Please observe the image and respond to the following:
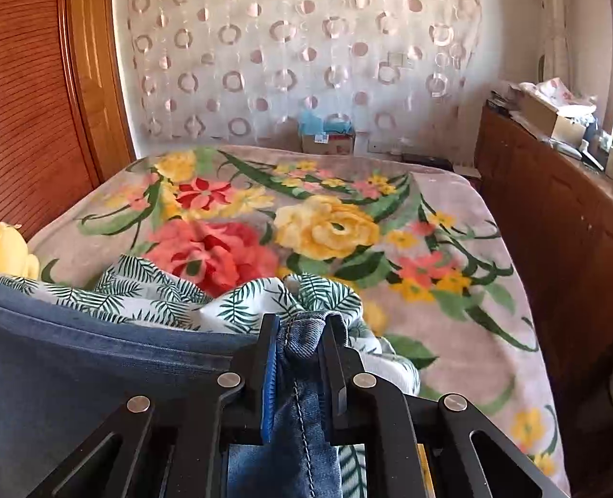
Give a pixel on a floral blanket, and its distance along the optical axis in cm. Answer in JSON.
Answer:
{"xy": [346, 219], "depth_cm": 89.4}

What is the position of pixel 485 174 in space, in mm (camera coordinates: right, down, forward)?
(1033, -429, 1545)

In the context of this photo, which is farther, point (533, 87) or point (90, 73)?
point (90, 73)

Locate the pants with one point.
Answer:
(82, 368)

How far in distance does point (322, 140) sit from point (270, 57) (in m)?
0.594

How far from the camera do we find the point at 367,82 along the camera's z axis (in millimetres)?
1576

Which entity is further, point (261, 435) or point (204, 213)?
point (204, 213)

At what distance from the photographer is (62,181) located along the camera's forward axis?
0.887 m

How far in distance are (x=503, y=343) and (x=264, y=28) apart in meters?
1.815

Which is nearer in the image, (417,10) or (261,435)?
(261,435)

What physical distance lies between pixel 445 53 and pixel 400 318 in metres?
1.549

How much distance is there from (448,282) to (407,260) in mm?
120

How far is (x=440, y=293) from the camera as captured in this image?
2.185ft

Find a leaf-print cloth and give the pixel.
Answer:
(183,296)

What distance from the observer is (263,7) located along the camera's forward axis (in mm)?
1352

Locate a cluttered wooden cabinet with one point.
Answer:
(577,219)

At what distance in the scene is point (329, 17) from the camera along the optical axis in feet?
4.488

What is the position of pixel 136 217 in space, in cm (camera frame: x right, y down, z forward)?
(-51.8, -9.8, 84.8)

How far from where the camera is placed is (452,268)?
72.5 centimetres

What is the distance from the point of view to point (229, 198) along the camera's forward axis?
38.94 inches

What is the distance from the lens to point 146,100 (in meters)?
1.746
